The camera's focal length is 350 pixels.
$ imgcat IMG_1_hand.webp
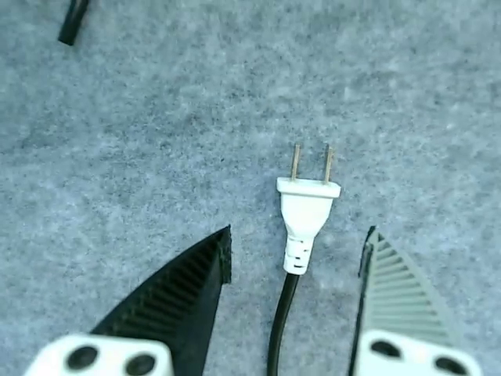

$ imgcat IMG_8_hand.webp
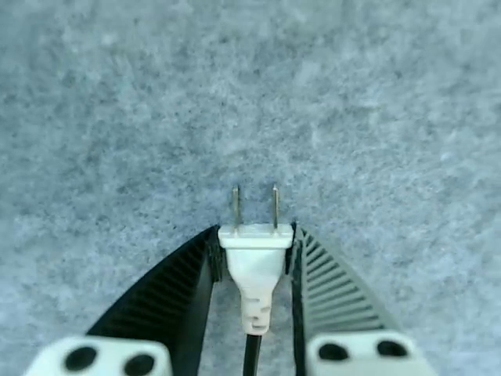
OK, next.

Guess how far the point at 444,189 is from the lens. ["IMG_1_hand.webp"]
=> The depth is 13.9 centimetres.
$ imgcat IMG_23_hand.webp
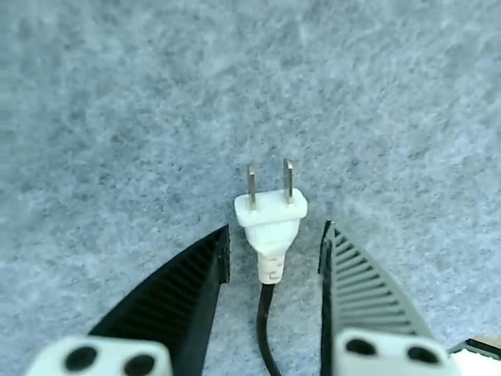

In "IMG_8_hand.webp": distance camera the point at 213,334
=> Estimated at 14.7 centimetres.
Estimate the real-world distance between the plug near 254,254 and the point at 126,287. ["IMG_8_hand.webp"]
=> My estimate is 5.1 centimetres.
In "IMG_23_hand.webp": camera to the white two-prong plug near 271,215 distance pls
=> Depth: 11.5 centimetres.
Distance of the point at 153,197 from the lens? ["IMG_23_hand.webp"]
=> Close to 11.8 centimetres.
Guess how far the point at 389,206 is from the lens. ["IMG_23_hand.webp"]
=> Estimated at 13.6 centimetres.
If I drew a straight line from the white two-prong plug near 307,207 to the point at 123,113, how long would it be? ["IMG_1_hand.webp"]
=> ~8.1 centimetres
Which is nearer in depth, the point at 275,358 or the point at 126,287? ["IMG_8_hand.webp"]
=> The nearer one is the point at 126,287.
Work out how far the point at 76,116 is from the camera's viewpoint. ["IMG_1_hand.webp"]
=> Depth: 14.2 centimetres.
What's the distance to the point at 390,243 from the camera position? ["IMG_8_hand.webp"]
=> Roughly 12.3 centimetres from the viewpoint.
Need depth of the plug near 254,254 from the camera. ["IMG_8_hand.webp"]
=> The depth is 11.6 centimetres.
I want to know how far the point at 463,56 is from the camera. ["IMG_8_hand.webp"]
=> The point at 463,56 sits about 9.2 centimetres away.
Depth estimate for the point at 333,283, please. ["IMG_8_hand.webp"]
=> The point at 333,283 sits about 9.5 centimetres away.
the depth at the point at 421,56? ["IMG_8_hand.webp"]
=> 9.2 centimetres from the camera.
